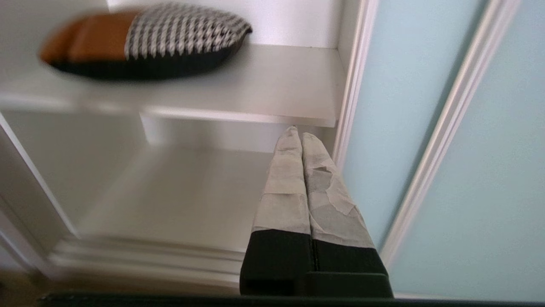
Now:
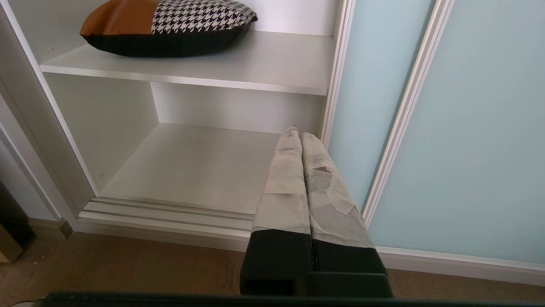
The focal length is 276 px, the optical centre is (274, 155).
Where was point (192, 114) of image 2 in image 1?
[183, 134]
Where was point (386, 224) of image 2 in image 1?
[406, 269]
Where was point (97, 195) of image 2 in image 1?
[72, 231]
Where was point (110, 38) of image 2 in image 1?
[76, 65]
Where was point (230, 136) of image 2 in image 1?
[225, 157]
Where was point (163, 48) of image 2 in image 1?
[140, 71]
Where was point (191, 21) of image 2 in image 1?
[172, 42]
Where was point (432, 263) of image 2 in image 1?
out of view
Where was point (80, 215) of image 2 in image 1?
[50, 257]
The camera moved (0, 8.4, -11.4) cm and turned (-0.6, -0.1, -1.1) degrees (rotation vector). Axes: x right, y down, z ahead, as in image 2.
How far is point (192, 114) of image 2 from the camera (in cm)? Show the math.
Match in image 1: (183, 134)
Lens distortion: small
Without the rotation = (183, 134) rotated by (0.6, 0.1, 1.1) degrees = (184, 129)
Parallax in y = 129 − 114 = 15 px
Pixels from centre = 129 − 155 = -26 px
Depth = (focal length × move down − pixels from centre × move ahead) / parallax = (276 × 8.4 − (-26) × (-11.4)) / 15 = (2318.4 − 296.4) / 15 = 2022 / 15 = 134.8 cm
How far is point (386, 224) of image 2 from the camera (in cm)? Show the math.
Match in image 1: (406, 269)
Lens distortion: small
Without the rotation = (406, 269) rotated by (0.6, 0.1, 1.1) degrees = (404, 268)
Parallax in y = 268 − 224 = 44 px
Pixels from centre = 268 − 155 = 113 px
Depth = (focal length × move down − pixels from centre × move ahead) / parallax = (276 × 8.4 − 113 × (-11.4)) / 44 = (2318.4 − (-1288.2)) / 44 = 3606.6 / 44 = 82.0 cm
